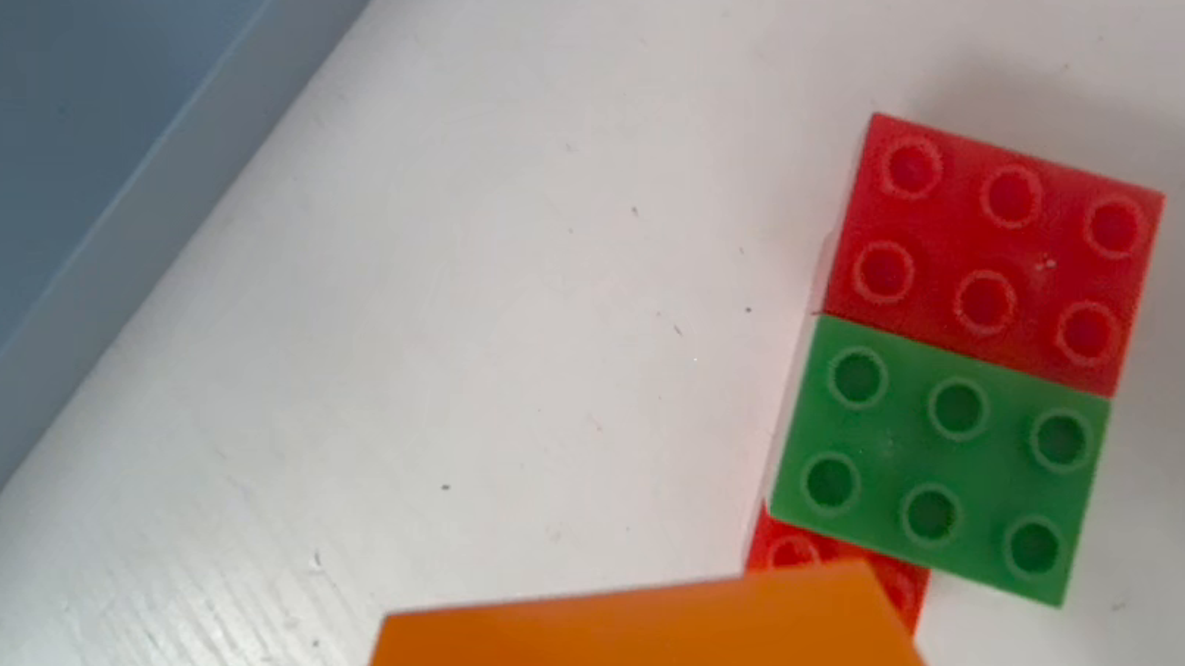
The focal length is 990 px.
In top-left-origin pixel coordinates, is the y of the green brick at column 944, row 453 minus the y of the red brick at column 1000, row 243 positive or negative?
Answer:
positive
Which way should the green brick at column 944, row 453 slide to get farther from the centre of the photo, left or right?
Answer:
right
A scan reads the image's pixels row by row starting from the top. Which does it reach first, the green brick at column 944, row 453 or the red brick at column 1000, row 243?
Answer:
the red brick
